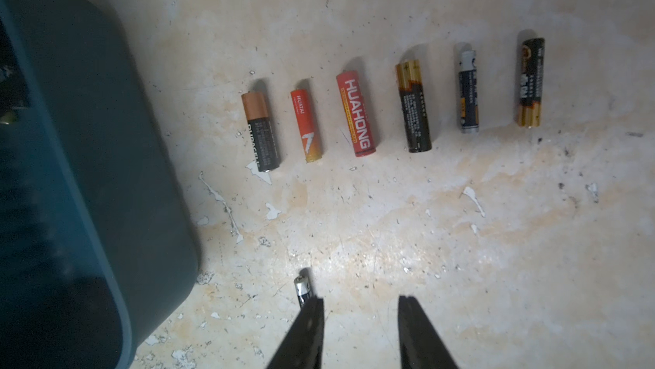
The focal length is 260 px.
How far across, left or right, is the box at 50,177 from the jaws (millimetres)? left 256 millimetres
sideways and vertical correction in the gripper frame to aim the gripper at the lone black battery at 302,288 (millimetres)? left 37 millimetres and down 67 millimetres
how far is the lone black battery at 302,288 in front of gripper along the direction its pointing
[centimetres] 6.6 centimetres
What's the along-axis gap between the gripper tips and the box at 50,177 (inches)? 5.0 inches
